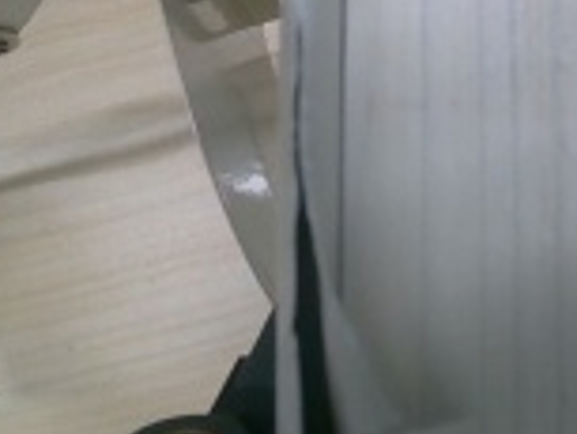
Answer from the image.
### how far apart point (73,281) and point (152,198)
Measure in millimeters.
38

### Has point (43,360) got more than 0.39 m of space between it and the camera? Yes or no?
No

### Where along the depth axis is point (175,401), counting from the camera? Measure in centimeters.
28.4

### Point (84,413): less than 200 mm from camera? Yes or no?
No

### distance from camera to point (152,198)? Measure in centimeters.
29.4

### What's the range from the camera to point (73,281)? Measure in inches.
11.6

